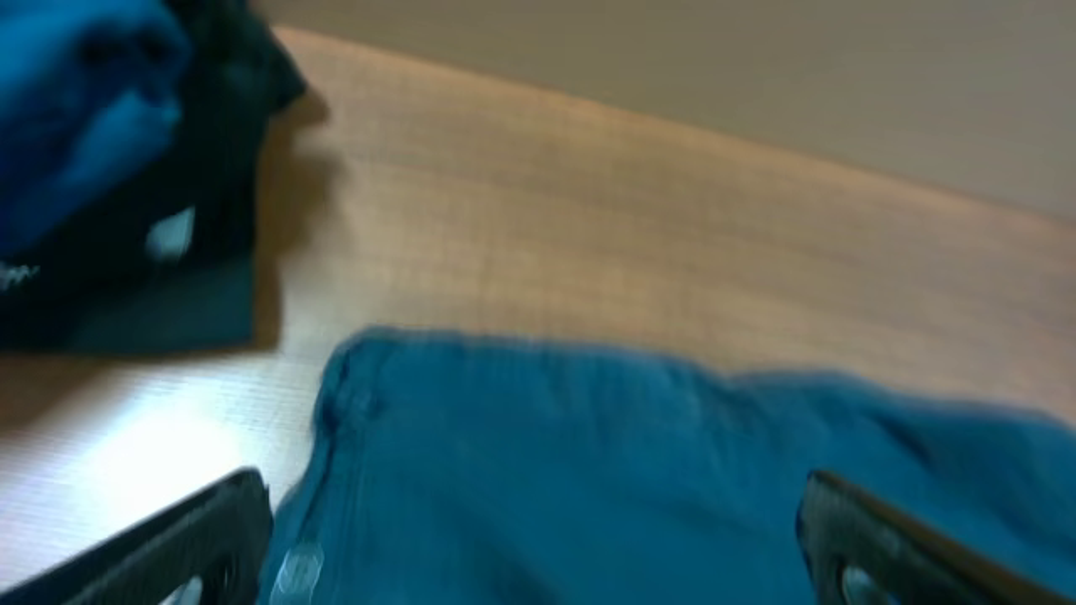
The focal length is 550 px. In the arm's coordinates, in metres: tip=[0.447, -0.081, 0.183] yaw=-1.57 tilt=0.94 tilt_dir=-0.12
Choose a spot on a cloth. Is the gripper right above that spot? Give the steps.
Cloth: at (639, 471)
Where the gripper would land: (473, 549)
Error right in the picture: about 0.086 m
Error up in the picture: about 0.040 m
Picture right, in the arm's axes = (cos(yaw), sin(yaw)) = (cos(-1.57), sin(-1.57)) = (0.001, -1.000)
Picture up, in the arm's axes = (-sin(yaw), cos(yaw)) = (1.000, 0.001)
Move = error right * picture right + error up * picture up = 0.086 * (0.001, -1.000) + 0.040 * (1.000, 0.001) = (0.040, -0.086) m
Target = tip + move = (0.447, -0.081) + (0.040, -0.086) = (0.487, -0.167) m
Length of the move = sqrt(0.040^2 + (-0.086)^2) = 0.095 m
Lined up (within 0.02 m)? 0.095 >= 0.02, so no
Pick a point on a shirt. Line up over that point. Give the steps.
Shirt: at (76, 101)
Where the gripper would land: (473, 549)
Error right in the picture: about -0.170 m
Error up in the picture: about 0.152 m
Picture right, in the arm's axes = (cos(yaw), sin(yaw)) = (cos(-1.57), sin(-1.57)) = (0.001, -1.000)
Picture up, in the arm's axes = (-sin(yaw), cos(yaw)) = (1.000, 0.001)
Move = error right * picture right + error up * picture up = -0.170 * (0.001, -1.000) + 0.152 * (1.000, 0.001) = (0.152, 0.170) m
Target = tip + move = (0.447, -0.081) + (0.152, 0.170) = (0.599, 0.089) m
Length of the move = sqrt(0.152^2 + 0.170^2) = 0.228 m
Lined up to begin with (within 0.02 m)? 0.228 >= 0.02, so no
